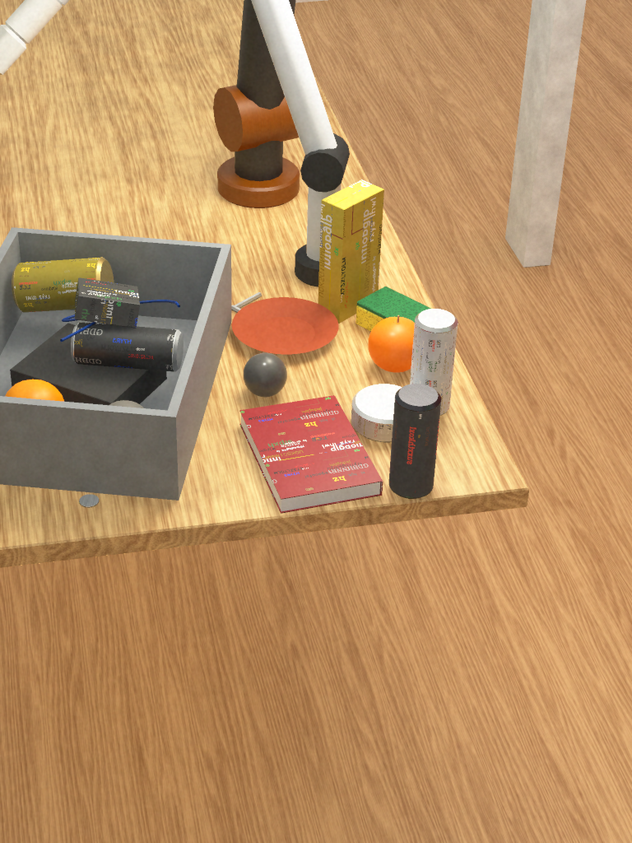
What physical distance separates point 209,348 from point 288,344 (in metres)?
0.17

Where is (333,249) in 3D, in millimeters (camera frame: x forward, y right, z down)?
(2018, 24, -232)

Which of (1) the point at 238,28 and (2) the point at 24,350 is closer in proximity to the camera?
(2) the point at 24,350

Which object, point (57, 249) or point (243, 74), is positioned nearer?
point (57, 249)

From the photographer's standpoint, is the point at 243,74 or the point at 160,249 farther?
the point at 243,74

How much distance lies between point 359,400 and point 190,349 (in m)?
0.22

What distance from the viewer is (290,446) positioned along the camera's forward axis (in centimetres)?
180.7

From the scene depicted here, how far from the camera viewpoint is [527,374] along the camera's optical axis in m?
3.14

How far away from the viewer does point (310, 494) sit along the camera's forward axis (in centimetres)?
173.8

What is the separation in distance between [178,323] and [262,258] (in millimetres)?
222

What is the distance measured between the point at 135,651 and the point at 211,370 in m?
0.70

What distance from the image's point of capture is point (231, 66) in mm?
2797

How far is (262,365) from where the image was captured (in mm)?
1893

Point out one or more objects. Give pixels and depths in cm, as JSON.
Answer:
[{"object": "plate", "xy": [285, 325], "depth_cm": 206.1}, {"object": "book", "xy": [309, 454], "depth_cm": 179.6}]

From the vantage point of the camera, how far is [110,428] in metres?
1.70

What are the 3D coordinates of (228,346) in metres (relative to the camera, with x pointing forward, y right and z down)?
(2.023, -0.118, -0.102)

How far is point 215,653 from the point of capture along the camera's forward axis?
8.035 feet

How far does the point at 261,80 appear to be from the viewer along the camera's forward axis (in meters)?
2.23
